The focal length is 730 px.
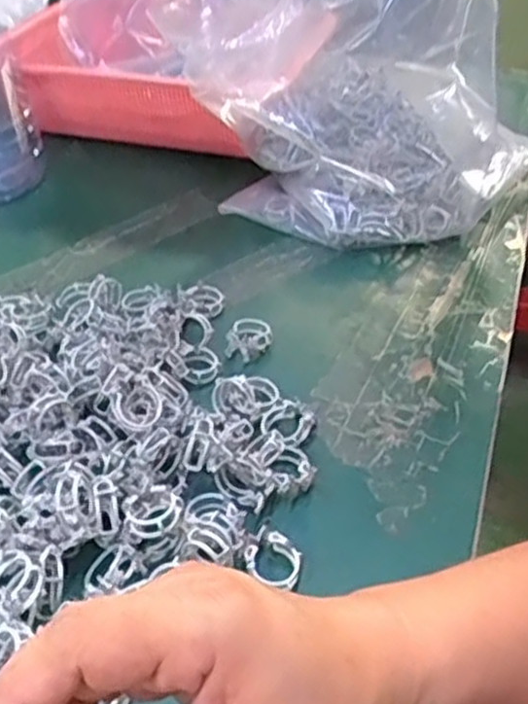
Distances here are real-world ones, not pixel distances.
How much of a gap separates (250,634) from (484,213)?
441 millimetres

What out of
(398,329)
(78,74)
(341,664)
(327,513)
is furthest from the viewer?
(78,74)

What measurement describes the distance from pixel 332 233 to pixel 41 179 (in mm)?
271

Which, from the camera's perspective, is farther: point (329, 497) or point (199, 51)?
point (199, 51)

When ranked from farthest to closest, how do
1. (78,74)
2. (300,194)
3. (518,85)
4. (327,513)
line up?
1. (518,85)
2. (78,74)
3. (300,194)
4. (327,513)

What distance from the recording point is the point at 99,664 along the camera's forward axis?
0.189 m

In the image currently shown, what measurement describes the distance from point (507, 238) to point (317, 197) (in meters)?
0.146

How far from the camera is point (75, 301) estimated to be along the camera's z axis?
47.3 cm

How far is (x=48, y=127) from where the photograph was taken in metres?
0.665

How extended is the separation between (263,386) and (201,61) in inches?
9.29

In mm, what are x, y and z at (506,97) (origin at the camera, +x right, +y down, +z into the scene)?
(238, -250, 707)

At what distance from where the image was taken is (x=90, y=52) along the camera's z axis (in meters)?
0.714

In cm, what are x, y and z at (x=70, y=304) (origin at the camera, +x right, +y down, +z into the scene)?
(-12.6, -3.1, 47.5)

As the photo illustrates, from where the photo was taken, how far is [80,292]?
0.470m

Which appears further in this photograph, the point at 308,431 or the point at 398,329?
the point at 398,329

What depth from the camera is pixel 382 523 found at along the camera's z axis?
367 millimetres

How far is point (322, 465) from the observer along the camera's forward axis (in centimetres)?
39.1

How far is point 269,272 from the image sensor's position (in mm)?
522

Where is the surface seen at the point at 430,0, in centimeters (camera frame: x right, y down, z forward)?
(10.8, -22.8, 46.5)

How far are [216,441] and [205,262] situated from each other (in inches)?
7.94

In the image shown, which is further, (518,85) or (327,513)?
(518,85)

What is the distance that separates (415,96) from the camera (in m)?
0.555

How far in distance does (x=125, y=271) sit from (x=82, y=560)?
0.783 ft
